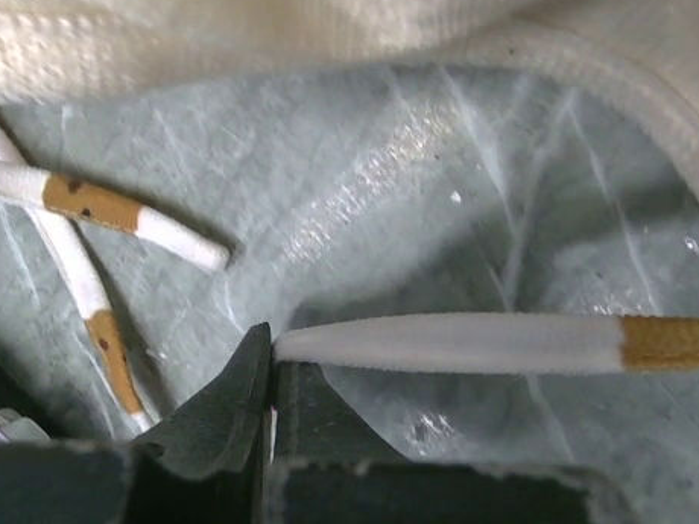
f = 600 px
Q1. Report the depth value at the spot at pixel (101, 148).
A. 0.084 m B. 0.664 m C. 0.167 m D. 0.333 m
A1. C

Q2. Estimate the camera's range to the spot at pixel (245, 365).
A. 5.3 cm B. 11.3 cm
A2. B

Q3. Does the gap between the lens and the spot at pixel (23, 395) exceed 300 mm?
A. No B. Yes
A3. A

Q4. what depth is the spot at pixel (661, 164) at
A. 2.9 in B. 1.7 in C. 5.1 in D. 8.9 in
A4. C

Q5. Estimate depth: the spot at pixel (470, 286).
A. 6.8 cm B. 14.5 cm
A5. B

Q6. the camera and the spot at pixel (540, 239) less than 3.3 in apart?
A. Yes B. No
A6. B

